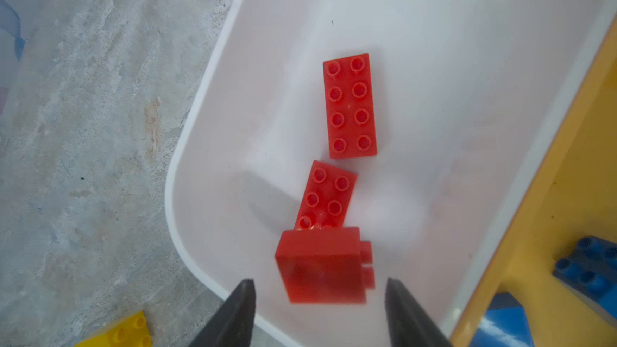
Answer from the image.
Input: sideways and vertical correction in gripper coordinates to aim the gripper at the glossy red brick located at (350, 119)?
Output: Aligning the claw with the glossy red brick located at (350, 119) in gripper coordinates takes 22 millimetres to the right and 38 millimetres up.
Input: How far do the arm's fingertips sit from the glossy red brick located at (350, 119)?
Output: Distance is 100 millimetres.
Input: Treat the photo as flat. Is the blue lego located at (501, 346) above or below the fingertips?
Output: The blue lego located at (501, 346) appears below the fingertips in the photo.
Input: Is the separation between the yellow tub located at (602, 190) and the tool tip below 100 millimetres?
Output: no
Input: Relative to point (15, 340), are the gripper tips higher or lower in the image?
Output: In the image, the gripper tips appear higher than point (15, 340).
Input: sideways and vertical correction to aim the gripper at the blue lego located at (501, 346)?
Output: Shift 107 millimetres to the right and 67 millimetres down.
